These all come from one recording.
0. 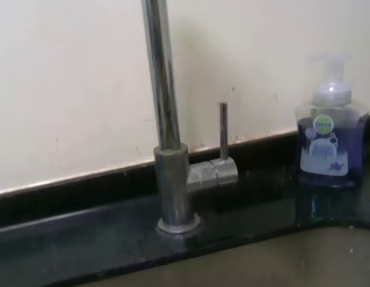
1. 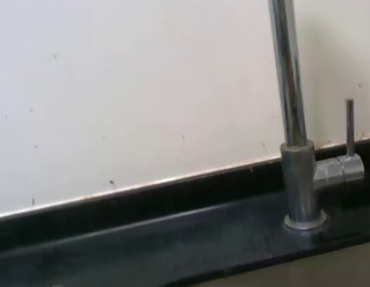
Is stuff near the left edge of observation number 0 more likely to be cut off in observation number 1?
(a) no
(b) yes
(a) no
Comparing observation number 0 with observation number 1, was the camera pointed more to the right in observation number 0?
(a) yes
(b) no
(a) yes
